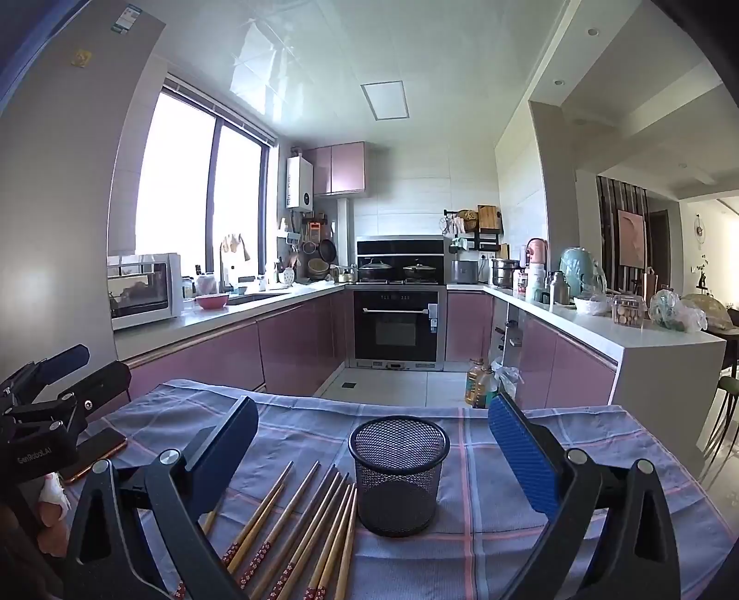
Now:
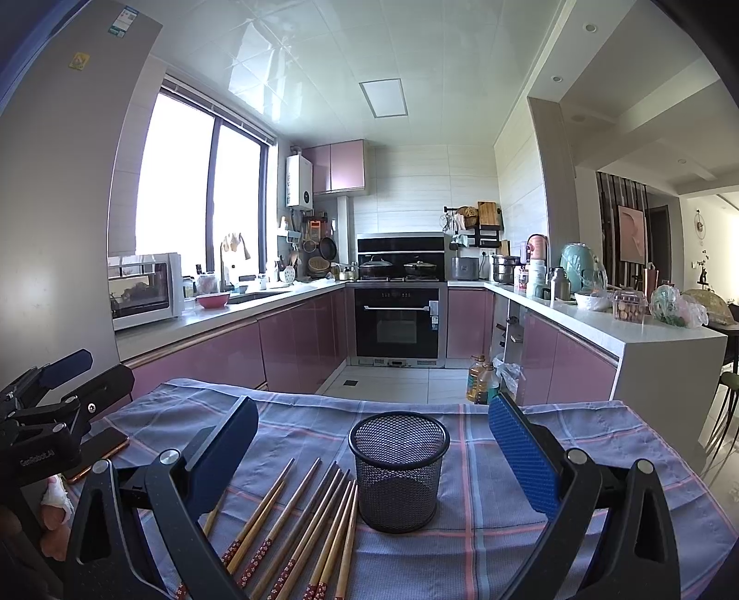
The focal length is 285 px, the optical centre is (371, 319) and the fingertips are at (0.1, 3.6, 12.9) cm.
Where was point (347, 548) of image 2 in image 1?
[346, 552]
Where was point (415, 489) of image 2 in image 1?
[415, 494]
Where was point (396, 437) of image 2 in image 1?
[396, 441]
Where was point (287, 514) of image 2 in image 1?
[285, 517]
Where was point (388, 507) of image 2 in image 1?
[387, 510]
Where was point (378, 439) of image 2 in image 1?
[377, 443]
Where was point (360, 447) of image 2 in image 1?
[359, 451]
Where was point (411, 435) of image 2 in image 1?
[411, 439]
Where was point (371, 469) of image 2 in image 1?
[370, 473]
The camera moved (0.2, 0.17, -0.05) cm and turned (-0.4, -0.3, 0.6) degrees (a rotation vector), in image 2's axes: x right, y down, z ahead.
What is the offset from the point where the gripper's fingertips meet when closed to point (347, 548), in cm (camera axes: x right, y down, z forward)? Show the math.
Match in image 1: (346, 552)
Lens distortion: too large to triangulate
Estimated depth ≈ 19.2 cm
Right of the camera ≈ -2.1 cm
Down from the camera ≈ 20.6 cm
From the fingertips = (right, down, depth) - fingertips = (-2.1, 20.6, 19.2) - (0.1, 3.6, 12.9) = (-2.2, 17.0, 6.3) cm
Is that point where the fingertips would close? no
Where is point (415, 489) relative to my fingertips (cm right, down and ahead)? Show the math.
Match in image 1: (415, 494)
Lens distortion: too large to triangulate
Estimated depth ≈ 20.6 cm
Right of the camera ≈ 3.7 cm
Down from the camera ≈ 14.4 cm
From the fingertips = (right, down, depth) - fingertips = (3.7, 14.4, 20.6) - (0.1, 3.6, 12.9) = (3.6, 10.8, 7.7) cm
Is that point where the fingertips would close? no
